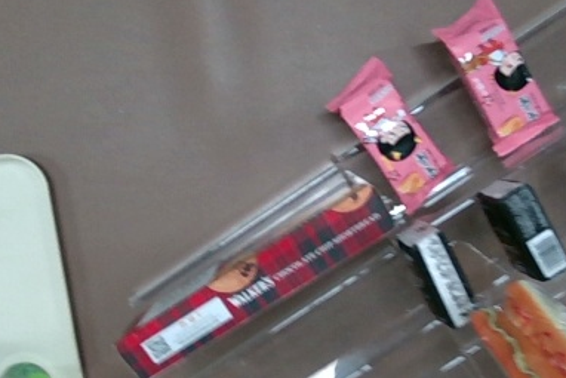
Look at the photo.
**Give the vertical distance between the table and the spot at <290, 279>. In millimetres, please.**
114

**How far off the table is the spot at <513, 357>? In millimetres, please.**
198

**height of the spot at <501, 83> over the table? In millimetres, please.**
68

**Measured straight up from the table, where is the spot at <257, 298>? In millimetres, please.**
113

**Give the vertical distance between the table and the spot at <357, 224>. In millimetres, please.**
112

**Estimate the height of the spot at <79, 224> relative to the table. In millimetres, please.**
0

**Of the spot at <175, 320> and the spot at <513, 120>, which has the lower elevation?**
spot at <513, 120>

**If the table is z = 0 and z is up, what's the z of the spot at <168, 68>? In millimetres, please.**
0

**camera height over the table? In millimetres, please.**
547

